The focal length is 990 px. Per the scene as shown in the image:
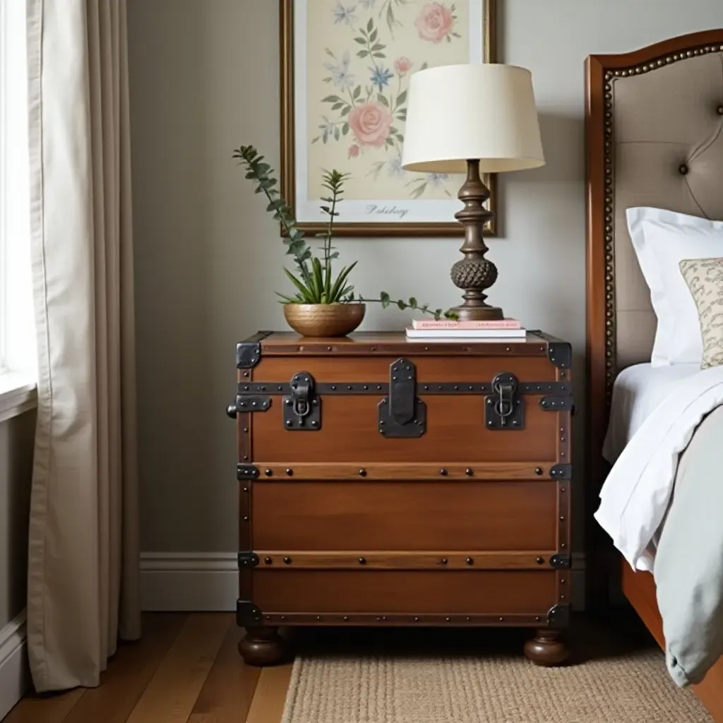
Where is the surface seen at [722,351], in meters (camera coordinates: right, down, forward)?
(0.80, -0.02, 2.21)

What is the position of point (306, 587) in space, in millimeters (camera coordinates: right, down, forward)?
(-130, 533, 2338)

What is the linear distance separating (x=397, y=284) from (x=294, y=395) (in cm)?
64

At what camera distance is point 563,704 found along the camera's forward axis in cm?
214

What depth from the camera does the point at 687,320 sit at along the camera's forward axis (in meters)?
2.49

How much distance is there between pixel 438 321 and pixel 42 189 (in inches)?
37.4

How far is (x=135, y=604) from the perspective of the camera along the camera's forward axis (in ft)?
8.37

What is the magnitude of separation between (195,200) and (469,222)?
0.79 metres

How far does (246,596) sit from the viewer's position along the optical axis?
2342mm

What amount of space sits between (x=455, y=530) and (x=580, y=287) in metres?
0.87

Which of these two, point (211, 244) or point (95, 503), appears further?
point (211, 244)

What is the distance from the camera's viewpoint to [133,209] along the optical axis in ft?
9.23

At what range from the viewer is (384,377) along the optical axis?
90.7 inches

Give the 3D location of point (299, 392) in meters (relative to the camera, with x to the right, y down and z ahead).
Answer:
(-0.14, 0.07, 2.29)

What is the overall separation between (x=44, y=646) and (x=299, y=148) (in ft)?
4.75

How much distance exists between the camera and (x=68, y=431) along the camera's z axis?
2.21 metres

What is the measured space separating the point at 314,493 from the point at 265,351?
13.8 inches

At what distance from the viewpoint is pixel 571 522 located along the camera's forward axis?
2346mm

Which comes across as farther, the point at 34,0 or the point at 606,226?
the point at 606,226

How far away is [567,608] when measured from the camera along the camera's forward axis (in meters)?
2.32

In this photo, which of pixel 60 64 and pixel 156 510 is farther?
pixel 156 510
